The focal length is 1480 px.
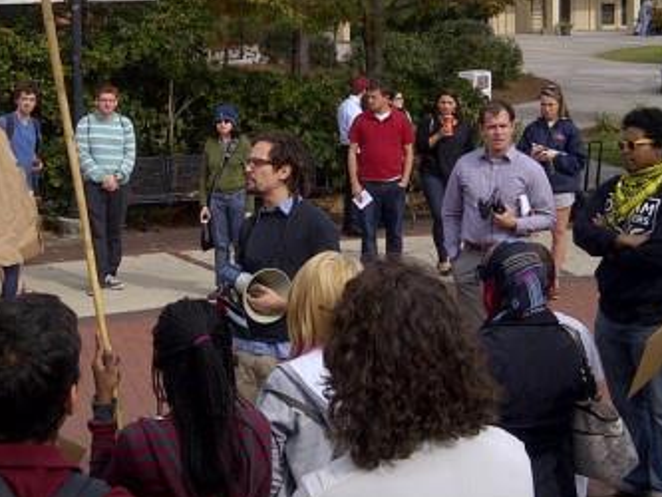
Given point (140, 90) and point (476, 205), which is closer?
point (476, 205)

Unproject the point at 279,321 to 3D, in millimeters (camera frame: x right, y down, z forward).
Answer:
(-218, 302, 6213)

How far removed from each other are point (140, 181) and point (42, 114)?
138 centimetres

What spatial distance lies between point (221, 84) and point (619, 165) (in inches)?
276

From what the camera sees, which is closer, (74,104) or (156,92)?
(74,104)

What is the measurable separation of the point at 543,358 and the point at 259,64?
23.2 metres

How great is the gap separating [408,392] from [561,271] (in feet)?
35.2

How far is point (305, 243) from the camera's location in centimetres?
680

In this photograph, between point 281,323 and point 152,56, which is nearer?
point 281,323

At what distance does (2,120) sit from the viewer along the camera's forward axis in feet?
41.1

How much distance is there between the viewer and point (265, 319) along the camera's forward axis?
613 centimetres

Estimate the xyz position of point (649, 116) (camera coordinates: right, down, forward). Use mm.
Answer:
(1535, -644, 7294)

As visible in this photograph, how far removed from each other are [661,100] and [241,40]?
14721mm

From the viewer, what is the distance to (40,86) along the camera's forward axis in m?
16.5

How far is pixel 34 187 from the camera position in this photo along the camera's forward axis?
1499 centimetres

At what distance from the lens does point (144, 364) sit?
34.6 feet

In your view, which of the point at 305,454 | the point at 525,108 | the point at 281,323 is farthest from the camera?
the point at 525,108

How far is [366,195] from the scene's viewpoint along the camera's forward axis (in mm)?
13608

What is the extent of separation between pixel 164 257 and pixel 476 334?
38.2 ft

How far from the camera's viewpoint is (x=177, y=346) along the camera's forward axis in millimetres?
3691

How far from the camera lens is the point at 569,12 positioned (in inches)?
2646

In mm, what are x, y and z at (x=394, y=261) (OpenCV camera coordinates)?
(150, 30, 3563)

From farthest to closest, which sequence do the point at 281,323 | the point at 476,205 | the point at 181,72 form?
the point at 181,72 → the point at 476,205 → the point at 281,323
